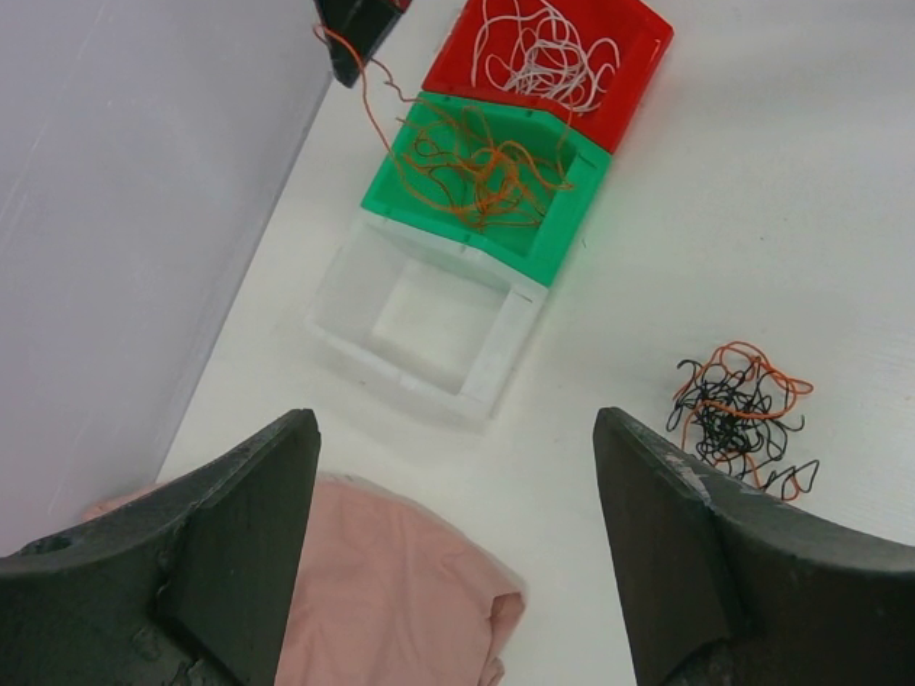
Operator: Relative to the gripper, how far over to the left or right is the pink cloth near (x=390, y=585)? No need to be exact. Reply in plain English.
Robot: Should be 2 inches to the left.
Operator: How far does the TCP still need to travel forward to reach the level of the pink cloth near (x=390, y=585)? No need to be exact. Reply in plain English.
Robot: Something like 4 inches.
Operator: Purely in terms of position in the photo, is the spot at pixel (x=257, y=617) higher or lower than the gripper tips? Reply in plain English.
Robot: In the photo, the spot at pixel (x=257, y=617) appears lower than the gripper tips.
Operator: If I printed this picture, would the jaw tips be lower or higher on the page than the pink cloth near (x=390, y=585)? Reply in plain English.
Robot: In the picture, the jaw tips appear higher than the pink cloth near (x=390, y=585).
